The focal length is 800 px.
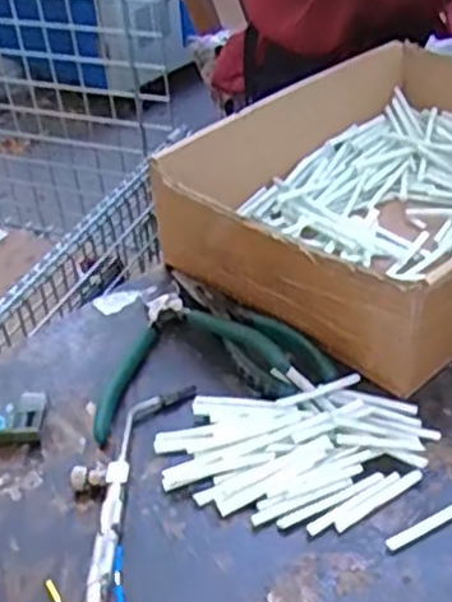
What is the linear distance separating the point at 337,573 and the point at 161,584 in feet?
0.297

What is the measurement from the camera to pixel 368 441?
1.524 feet

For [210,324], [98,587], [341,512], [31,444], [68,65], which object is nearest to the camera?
[98,587]

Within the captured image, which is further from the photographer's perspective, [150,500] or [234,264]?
[234,264]

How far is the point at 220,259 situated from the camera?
549 millimetres

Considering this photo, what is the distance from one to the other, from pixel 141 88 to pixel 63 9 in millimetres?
159

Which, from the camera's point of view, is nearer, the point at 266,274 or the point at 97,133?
the point at 266,274

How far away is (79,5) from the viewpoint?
1.204 meters

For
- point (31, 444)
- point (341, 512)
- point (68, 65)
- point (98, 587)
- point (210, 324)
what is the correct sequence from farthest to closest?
point (68, 65) → point (210, 324) → point (31, 444) → point (341, 512) → point (98, 587)

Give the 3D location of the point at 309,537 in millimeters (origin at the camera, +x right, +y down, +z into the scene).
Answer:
(45, 127, 426)

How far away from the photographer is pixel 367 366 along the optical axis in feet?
1.666

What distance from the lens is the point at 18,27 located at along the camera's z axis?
1251mm

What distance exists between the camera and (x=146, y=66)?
1.264 meters

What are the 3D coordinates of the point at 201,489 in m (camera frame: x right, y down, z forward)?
(-0.014, 0.106, 0.452)

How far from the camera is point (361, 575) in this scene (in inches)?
15.97

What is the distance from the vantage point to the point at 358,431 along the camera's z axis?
0.469 meters

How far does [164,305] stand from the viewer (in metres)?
0.568

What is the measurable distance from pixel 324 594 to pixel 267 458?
0.086m

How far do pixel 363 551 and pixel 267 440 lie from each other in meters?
0.085

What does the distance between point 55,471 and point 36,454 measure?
0.020 metres

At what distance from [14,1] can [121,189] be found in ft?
1.165

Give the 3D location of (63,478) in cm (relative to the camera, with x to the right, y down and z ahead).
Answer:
(-9.4, 10.3, 46.4)

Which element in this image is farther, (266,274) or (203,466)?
(266,274)
